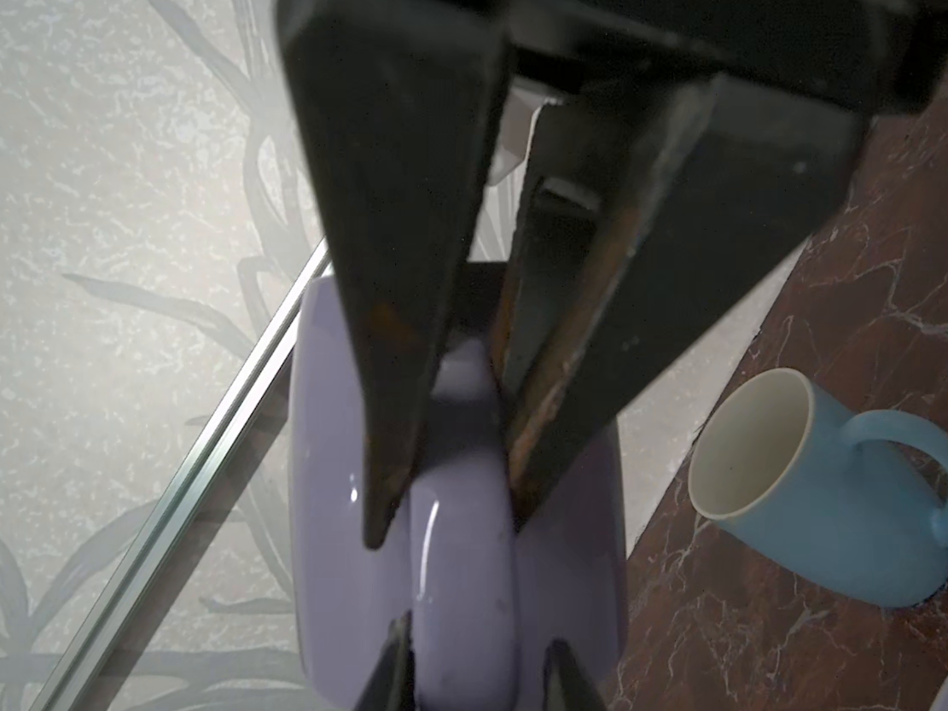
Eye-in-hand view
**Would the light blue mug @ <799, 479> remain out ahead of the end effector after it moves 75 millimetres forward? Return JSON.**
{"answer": true}

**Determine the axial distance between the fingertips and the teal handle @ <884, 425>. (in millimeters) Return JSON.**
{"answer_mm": 133}

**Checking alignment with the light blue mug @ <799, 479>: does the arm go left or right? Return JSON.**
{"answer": "right"}

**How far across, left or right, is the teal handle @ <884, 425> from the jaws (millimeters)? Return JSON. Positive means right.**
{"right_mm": 166}

